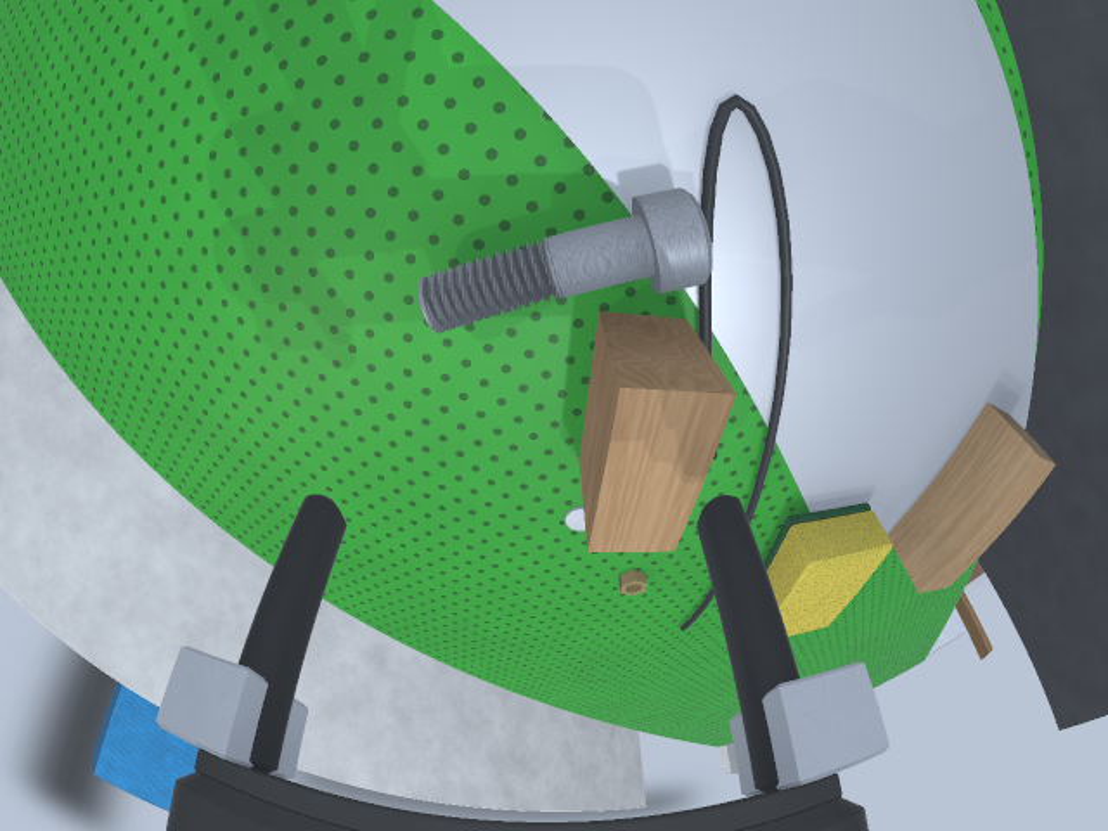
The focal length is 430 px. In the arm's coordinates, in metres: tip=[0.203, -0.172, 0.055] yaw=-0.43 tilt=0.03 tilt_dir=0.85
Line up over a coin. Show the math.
Coin: pixel (575, 520)
Going straight down, the gripper lands at: (523, 388)
Error right in the picture ≈ 0.023 m
Error up in the picture ≈ -0.080 m
Picture right, in the arm's axes = (cos(yaw), sin(yaw)) = (cos(-0.43), sin(-0.43)) = (0.909, -0.417)
Picture up, in the arm's axes = (-sin(yaw), cos(yaw)) = (0.417, 0.909)
Move = error right × picture right + error up × picture up = 0.023 × (0.909, -0.417) + (-0.080) × (0.417, 0.909) = (-0.012, -0.082) m
Target = tip + move = (0.203, -0.172) + (-0.012, -0.082) = (0.191, -0.254) m
Distance to move = √((-0.012)² + (-0.082)²) = 0.083 m
Already lined up (within 0.02 m)? 0.083 ≥ 0.02, so no
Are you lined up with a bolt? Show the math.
Bolt: pixel (579, 264)
Going straight down, the gripper lands at: (523, 388)
Error right in the picture ≈ 0.019 m
Error up in the picture ≈ 0.059 m
Picture right, in the arm's axes = (cos(yaw), sin(yaw)) = (cos(-0.43), sin(-0.43)) = (0.909, -0.417)
Picture up, in the arm's axes = (-sin(yaw), cos(yaw)) = (0.417, 0.909)
Move = error right × picture right + error up × picture up = 0.019 × (0.909, -0.417) + 0.059 × (0.417, 0.909) = (0.042, 0.046) m
Target = tip + move = (0.203, -0.172) + (0.042, 0.046) = (0.245, -0.126) m
Distance to move = √(0.042² + 0.046²) = 0.062 m
Lined up (within 0.02 m)? 0.062 ≥ 0.02, so no
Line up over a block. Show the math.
Block: pixel (648, 431)
Going straight down, the gripper lands at: (523, 388)
Error right in the picture ≈ 0.038 m
Error up in the picture ≈ 0.018 m (measured parallel to the ground, though from here the point appears below the landing spot)
Picture right, in the arm's axes = (cos(yaw), sin(yaw)) = (cos(-0.43), sin(-0.43)) = (0.909, -0.417)
Picture up, in the arm's axes = (-sin(yaw), cos(yaw)) = (0.417, 0.909)
Move = error right × picture right + error up × picture up = 0.038 × (0.909, -0.417) + 0.018 × (0.417, 0.909) = (0.042, 0.001) m
Target = tip + move = (0.203, -0.172) + (0.042, 0.001) = (0.245, -0.171) m
Distance to move = √(0.042² + 0.001²) = 0.042 m
Already lined up (within 0.02 m)? 0.042 ≥ 0.02, so no
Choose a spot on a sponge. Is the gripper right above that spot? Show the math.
Sponge: pixel (823, 563)
Going straight down, the gripper lands at: (523, 388)
Error right in the picture ≈ 0.159 m
Error up in the picture ≈ -0.089 m
Picture right, in the arm's axes = (cos(yaw), sin(yaw)) = (cos(-0.43), sin(-0.43)) = (0.909, -0.417)
Picture up, in the arm's axes = (-sin(yaw), cos(yaw)) = (0.417, 0.909)
Move = error right × picture right + error up × picture up = 0.159 × (0.909, -0.417) + (-0.089) × (0.417, 0.909) = (0.107, -0.147) m
Target = tip + move = (0.203, -0.172) + (0.107, -0.147) = (0.310, -0.319) m
Distance to move = √(0.107² + (-0.147)²) = 0.182 m
Lined up (within 0.02 m)? 0.182 ≥ 0.02, so no
